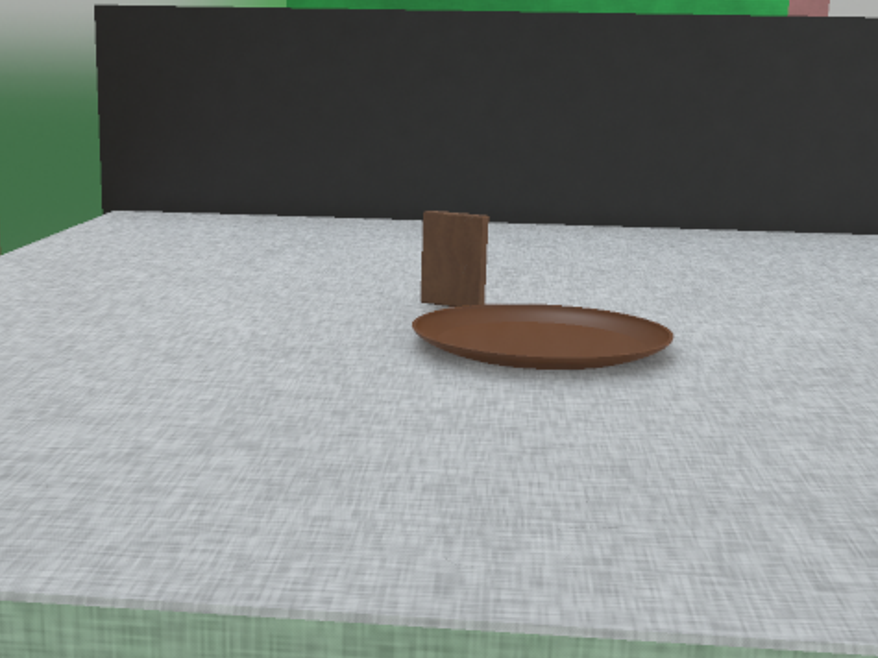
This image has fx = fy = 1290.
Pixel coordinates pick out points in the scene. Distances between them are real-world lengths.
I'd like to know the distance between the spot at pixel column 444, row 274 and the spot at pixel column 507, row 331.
92 millimeters.
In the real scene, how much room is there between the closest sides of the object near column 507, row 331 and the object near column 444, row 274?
33 millimeters.
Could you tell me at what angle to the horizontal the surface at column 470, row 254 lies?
90°.
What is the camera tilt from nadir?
78°.
